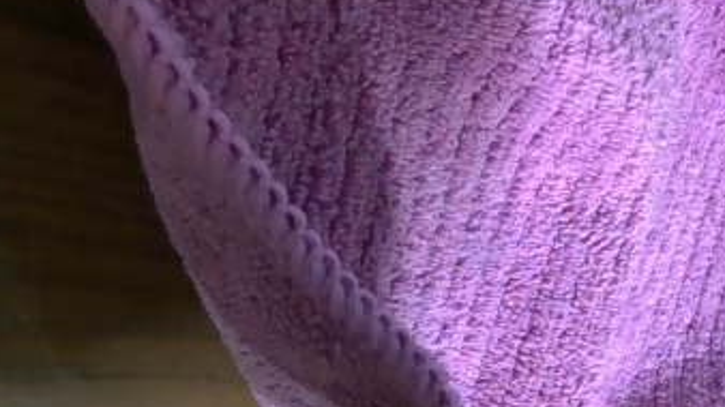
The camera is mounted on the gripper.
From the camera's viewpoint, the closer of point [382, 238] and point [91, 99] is point [91, 99].
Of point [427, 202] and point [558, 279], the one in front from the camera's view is point [427, 202].
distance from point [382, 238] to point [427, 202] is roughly 11 millimetres
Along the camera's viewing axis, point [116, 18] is 78 millimetres out.
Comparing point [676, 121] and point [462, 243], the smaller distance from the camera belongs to point [462, 243].
